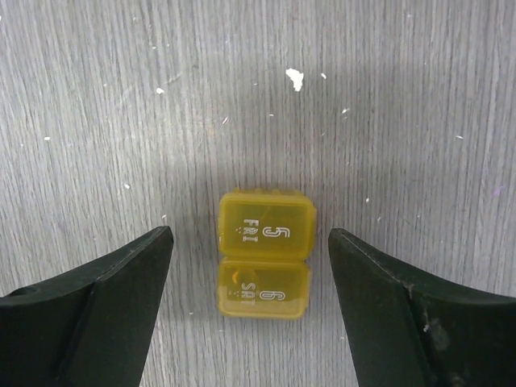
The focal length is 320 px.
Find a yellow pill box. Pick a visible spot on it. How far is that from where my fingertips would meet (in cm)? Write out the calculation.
Where the fingertips would meet: at (249, 235), depth ≈ 14.9 cm
Yellow pill box: at (264, 225), depth ≈ 13.5 cm
Forward = object depth − fingertip depth = 13.5 − 14.9 = -1.4 cm
Right of the fingertips ≈ 0.7 cm
Down from the fingertips ≈ -0.6 cm
Distance = √(forward² + right² + down²) = √((-1.4)² + 0.7² + (-0.6)²) = 1.7 cm
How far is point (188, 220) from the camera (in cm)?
16.0
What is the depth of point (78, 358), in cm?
7.4
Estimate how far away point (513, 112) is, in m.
0.14
